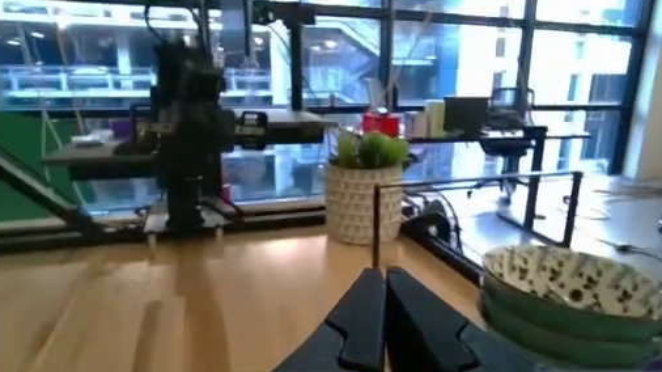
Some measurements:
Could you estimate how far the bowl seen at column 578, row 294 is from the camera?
The camera is 33.1 cm from the bowl seen at column 578, row 294.
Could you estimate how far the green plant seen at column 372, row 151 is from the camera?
The camera is 68.7 cm from the green plant seen at column 372, row 151.
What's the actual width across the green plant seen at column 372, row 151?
Probably around 6.0 cm.
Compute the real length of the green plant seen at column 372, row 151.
That's around 12.2 cm.
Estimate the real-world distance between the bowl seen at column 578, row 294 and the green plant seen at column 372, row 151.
Best guess: 41.6 cm.
